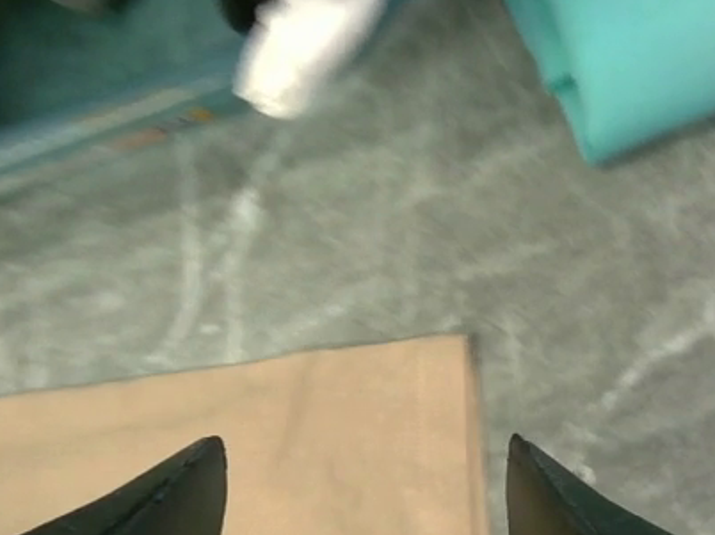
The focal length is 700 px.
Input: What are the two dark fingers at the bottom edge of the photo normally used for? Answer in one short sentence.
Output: They are used to grip and pick up objects.
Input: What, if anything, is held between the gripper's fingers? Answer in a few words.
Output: Nothing is held.
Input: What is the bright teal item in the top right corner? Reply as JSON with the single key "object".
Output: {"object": "folded cloth"}
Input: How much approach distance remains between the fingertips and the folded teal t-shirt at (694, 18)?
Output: around 6.8 in
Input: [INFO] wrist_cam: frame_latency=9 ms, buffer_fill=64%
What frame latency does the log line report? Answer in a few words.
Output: 9 ms
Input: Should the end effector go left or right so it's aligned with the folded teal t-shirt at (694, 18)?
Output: right
